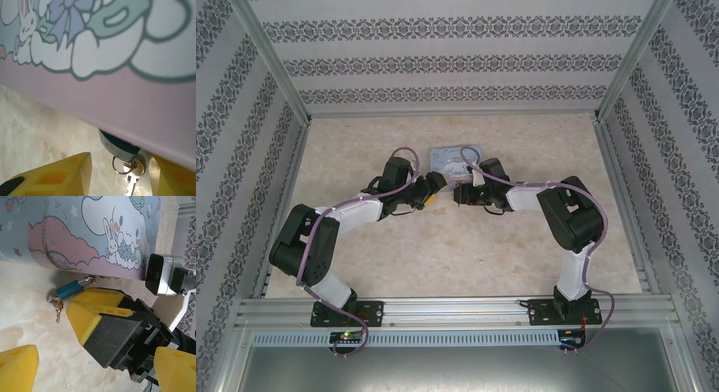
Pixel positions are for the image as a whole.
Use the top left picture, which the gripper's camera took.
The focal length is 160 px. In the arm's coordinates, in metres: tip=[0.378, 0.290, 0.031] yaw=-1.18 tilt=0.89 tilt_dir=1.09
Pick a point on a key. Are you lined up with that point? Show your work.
Key: pixel (131, 186)
Where the gripper would land if it went straight down: (137, 156)
Error right in the image ≈ -0.007 m
Error up in the image ≈ -0.021 m
Image right, in the arm's axes = (cos(yaw), sin(yaw)) = (cos(-1.18), sin(-1.18)) = (0.381, -0.925)
Image up, in the arm's axes = (-sin(yaw), cos(yaw)) = (0.925, 0.381)
Move = error right · image right + error up · image up = -0.007 · (0.381, -0.925) + (-0.021) · (0.925, 0.381) = (-0.022, -0.002) m
New position = tip + move = (0.378, 0.290) + (-0.022, -0.002) = (0.356, 0.288) m
Length of the move = √((-0.022)² + (-0.002)²) = 0.022 m
Lined up (within 0.02 m)? 0.022 ≥ 0.02, so no
